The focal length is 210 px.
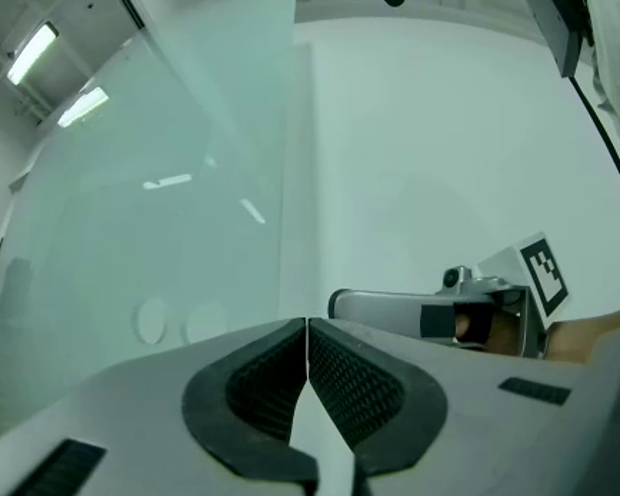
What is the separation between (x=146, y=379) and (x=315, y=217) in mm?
475

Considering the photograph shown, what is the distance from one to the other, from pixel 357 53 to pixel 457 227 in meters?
0.795

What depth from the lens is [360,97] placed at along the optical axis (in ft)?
1.944

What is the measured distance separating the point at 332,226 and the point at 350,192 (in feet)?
0.333

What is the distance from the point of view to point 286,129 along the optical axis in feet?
1.956

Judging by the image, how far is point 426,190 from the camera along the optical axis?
0.492m

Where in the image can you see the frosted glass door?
(136, 253)

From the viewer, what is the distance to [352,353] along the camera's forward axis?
8.4cm

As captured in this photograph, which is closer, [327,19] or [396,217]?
[396,217]

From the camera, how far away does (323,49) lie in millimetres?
698

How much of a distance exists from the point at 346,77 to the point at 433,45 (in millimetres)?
529

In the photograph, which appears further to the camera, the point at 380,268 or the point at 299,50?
the point at 299,50

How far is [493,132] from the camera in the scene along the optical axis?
0.505 metres

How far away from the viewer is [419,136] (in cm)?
53.2

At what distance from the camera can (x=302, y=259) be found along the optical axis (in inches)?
19.33

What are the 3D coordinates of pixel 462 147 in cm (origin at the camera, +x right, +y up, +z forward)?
(44.5, 27.6, 50.7)

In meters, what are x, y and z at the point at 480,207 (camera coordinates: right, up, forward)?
(0.437, 0.089, 0.463)

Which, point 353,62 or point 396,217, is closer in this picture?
point 396,217
